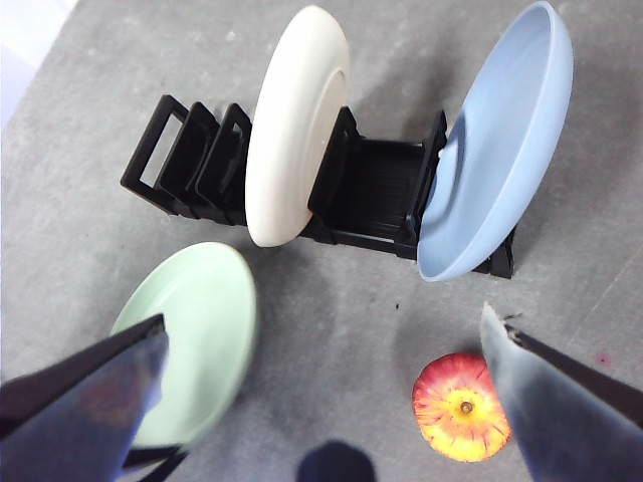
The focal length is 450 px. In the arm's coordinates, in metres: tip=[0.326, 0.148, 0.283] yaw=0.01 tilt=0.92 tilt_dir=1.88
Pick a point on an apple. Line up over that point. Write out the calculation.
Apple: at (461, 407)
Spot straight below the gripper: (436, 414)
Offset right in the image: about 0.017 m
Offset up in the image: about 0.004 m
Image right, in the arm's axes = (cos(yaw), sin(yaw)) = (cos(0.01), sin(0.01)) = (1.000, 0.010)
Image up, in the arm's axes = (-sin(yaw), cos(yaw)) = (-0.010, 1.000)
Move = offset right * image right + offset up * image up = 0.017 * (1.000, 0.010) + 0.004 * (-0.010, 1.000) = (0.017, 0.004) m
Goal = tip + move = (0.326, 0.148) + (0.017, 0.004) = (0.343, 0.152) m
Distance to move = sqrt(0.017^2 + 0.004^2) = 0.017 m
Lined up already (within 0.02 m)? 0.017 < 0.02, so yes
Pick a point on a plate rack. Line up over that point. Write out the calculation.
Plate rack: at (372, 185)
Spot straight below the gripper: (436, 414)
Offset right in the image: about -0.046 m
Offset up in the image: about 0.222 m
Image right, in the arm's axes = (cos(yaw), sin(yaw)) = (cos(0.01), sin(0.01)) = (1.000, 0.010)
Image up, in the arm's axes = (-sin(yaw), cos(yaw)) = (-0.010, 1.000)
Move = offset right * image right + offset up * image up = -0.046 * (1.000, 0.010) + 0.222 * (-0.010, 1.000) = (-0.048, 0.222) m
Goal = tip + move = (0.326, 0.148) + (-0.048, 0.222) = (0.278, 0.370) m
Distance to move = sqrt((-0.048)^2 + 0.222^2) = 0.227 m
Lined up already (within 0.02 m)? 0.227 >= 0.02, so no
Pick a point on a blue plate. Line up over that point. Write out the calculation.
Blue plate: at (497, 151)
Spot straight below the gripper: (436, 414)
Offset right in the image: about 0.070 m
Offset up in the image: about 0.184 m
Image right, in the arm's axes = (cos(yaw), sin(yaw)) = (cos(0.01), sin(0.01)) = (1.000, 0.010)
Image up, in the arm's axes = (-sin(yaw), cos(yaw)) = (-0.010, 1.000)
Move = offset right * image right + offset up * image up = 0.070 * (1.000, 0.010) + 0.184 * (-0.010, 1.000) = (0.068, 0.185) m
Goal = tip + move = (0.326, 0.148) + (0.068, 0.185) = (0.394, 0.333) m
Distance to move = sqrt(0.068^2 + 0.185^2) = 0.197 m
Lined up already (within 0.02 m)? 0.197 >= 0.02, so no
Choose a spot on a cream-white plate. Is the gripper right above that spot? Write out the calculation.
Cream-white plate: at (296, 125)
Spot straight below the gripper: (436, 414)
Offset right in the image: about -0.057 m
Offset up in the image: about 0.172 m
Image right, in the arm's axes = (cos(yaw), sin(yaw)) = (cos(0.01), sin(0.01)) = (1.000, 0.010)
Image up, in the arm's axes = (-sin(yaw), cos(yaw)) = (-0.010, 1.000)
Move = offset right * image right + offset up * image up = -0.057 * (1.000, 0.010) + 0.172 * (-0.010, 1.000) = (-0.059, 0.171) m
Goal = tip + move = (0.326, 0.148) + (-0.059, 0.171) = (0.267, 0.319) m
Distance to move = sqrt((-0.059)^2 + 0.171^2) = 0.181 m
Lined up (within 0.02 m)? 0.181 >= 0.02, so no
